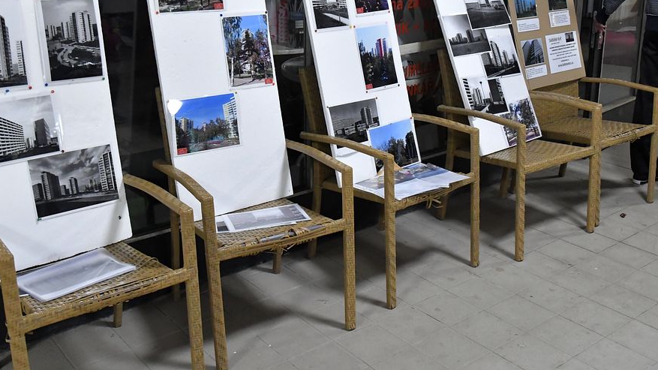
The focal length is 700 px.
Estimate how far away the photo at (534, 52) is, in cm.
374.2
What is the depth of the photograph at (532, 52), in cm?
374.2
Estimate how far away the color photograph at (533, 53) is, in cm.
374.2
